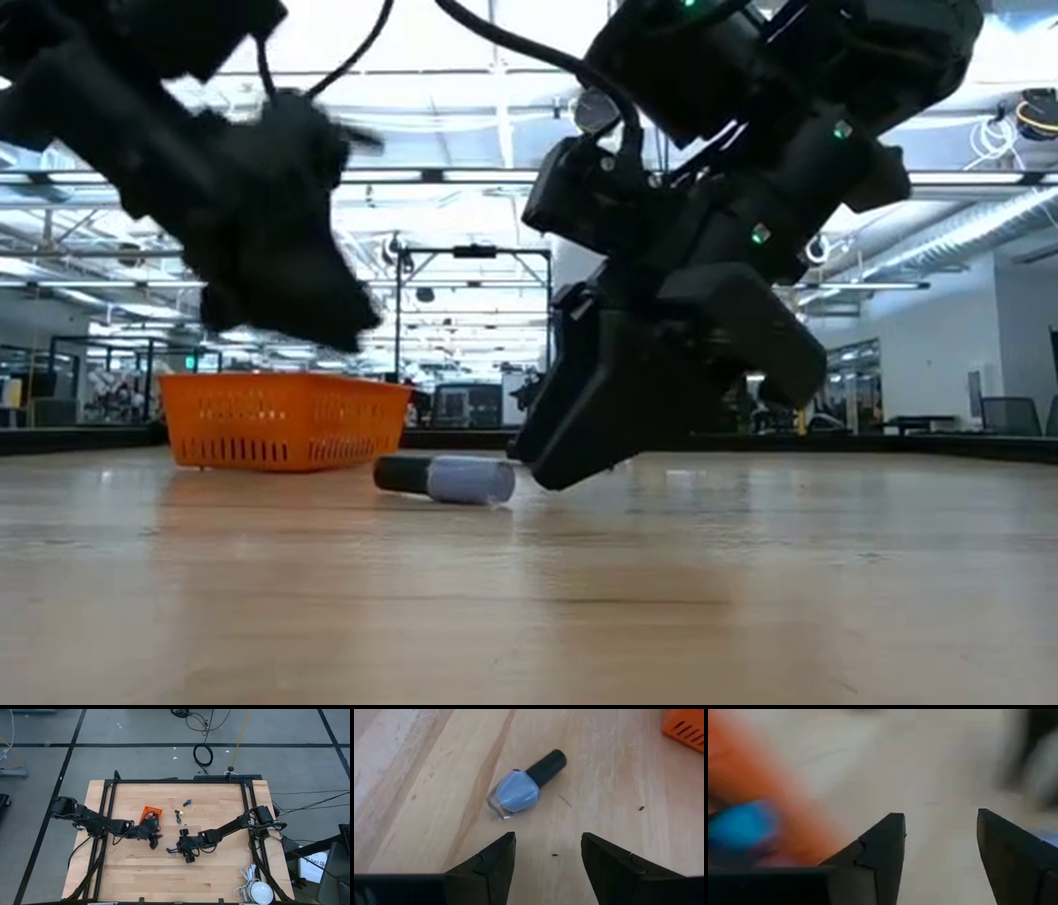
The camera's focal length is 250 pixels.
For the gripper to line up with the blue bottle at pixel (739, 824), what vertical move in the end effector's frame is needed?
down by 1.9 cm
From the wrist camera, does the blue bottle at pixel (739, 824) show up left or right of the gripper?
left
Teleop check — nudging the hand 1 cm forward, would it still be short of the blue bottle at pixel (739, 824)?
yes
